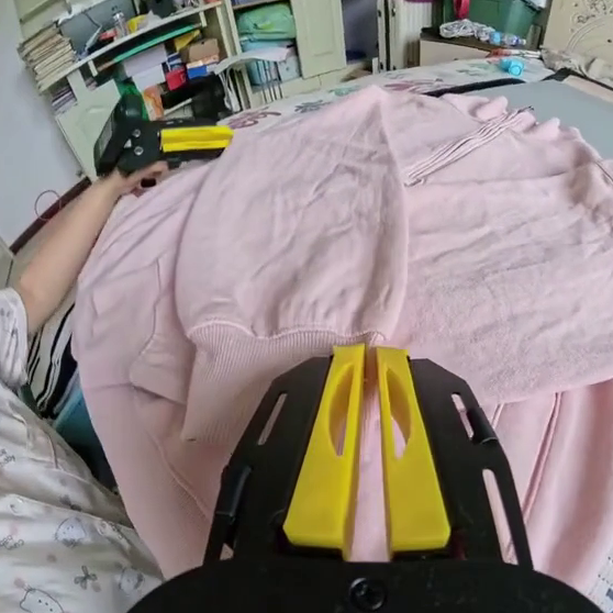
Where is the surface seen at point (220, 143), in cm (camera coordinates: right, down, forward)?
(-15.2, -27.4, 48.9)

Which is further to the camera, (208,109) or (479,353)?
(208,109)

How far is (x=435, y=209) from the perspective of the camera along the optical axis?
311 millimetres

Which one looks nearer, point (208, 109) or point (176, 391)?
point (176, 391)

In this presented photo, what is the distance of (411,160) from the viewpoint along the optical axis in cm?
39.4

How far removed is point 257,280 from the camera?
29.2cm

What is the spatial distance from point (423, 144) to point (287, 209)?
253 millimetres

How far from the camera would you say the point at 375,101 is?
57.9 centimetres

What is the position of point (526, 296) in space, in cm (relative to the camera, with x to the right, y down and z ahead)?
(17.5, -1.4, 20.9)

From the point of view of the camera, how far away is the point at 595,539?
9.8cm

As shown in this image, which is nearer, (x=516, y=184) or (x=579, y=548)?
(x=579, y=548)

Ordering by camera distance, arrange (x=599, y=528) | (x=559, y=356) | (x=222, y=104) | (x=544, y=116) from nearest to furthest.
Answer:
(x=599, y=528), (x=559, y=356), (x=544, y=116), (x=222, y=104)

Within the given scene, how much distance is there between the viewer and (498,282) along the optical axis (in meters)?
0.223

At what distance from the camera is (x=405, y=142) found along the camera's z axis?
44.7 cm

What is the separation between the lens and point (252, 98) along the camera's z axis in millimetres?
2412

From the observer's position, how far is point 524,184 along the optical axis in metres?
0.325

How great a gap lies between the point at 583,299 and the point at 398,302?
6.66 inches

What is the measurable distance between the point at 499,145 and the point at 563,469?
0.476m

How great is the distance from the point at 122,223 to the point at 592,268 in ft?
1.967

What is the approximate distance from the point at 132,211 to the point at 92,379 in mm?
273

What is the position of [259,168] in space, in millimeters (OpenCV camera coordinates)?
(-73, -201, 438)

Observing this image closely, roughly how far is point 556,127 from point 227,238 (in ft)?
2.050

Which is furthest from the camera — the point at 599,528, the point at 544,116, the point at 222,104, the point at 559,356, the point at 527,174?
the point at 222,104
